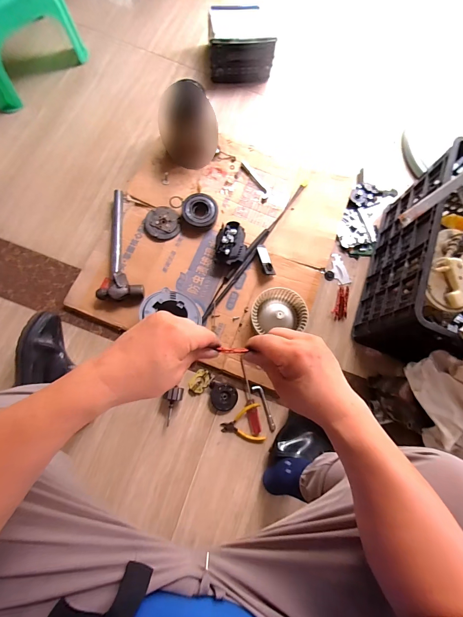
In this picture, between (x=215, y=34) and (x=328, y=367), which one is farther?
(x=215, y=34)

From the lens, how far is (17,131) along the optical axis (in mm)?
974

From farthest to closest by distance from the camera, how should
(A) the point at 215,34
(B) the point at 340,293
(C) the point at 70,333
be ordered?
(A) the point at 215,34, (B) the point at 340,293, (C) the point at 70,333

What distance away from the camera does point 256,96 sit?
3.536 ft

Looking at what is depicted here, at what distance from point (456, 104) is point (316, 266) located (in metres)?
0.820

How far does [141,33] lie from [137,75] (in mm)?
212

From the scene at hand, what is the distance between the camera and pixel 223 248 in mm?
820

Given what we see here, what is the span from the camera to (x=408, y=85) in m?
1.091

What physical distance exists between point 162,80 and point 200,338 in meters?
1.113

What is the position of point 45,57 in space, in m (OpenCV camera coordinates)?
(-0.632, -0.854, 1.019)

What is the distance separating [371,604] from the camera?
35.7cm

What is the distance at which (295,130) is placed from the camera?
3.557 feet

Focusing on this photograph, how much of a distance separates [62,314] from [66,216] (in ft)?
1.010

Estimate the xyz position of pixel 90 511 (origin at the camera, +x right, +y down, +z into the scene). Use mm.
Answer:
(-174, 250, 368)

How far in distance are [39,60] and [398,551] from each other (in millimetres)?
1530

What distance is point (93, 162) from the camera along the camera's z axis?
3.125 ft

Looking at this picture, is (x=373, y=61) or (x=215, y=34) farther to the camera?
(x=373, y=61)

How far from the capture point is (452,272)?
63.2cm

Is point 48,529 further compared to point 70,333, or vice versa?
point 70,333

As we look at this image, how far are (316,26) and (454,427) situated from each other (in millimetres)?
1376

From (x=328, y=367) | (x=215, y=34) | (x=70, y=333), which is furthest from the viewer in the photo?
(x=215, y=34)

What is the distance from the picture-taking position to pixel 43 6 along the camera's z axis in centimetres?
86.0

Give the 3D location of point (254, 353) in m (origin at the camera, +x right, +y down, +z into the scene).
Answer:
(0.025, 0.051, 0.335)
